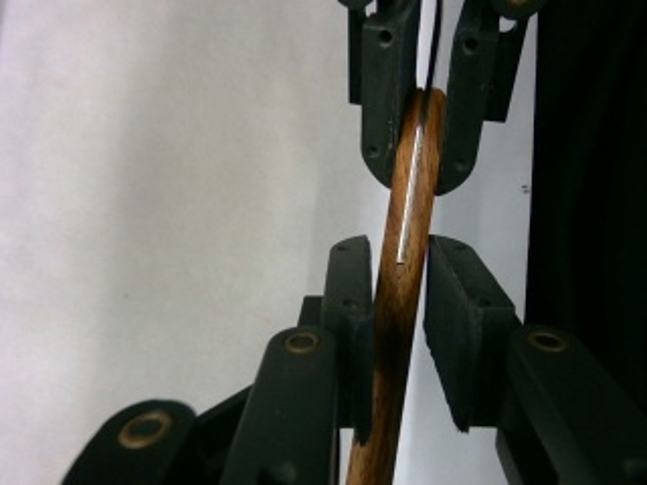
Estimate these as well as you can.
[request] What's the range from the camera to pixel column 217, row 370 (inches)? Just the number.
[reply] 6.3
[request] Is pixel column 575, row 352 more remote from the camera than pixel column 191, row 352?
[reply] No.
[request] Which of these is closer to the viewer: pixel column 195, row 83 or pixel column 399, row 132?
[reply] pixel column 399, row 132
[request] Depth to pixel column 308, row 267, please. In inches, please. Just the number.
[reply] 6.3
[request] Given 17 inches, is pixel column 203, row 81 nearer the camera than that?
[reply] Yes.
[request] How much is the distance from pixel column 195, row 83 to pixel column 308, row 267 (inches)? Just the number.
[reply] 3.4
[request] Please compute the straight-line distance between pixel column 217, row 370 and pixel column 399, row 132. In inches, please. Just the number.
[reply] 4.3
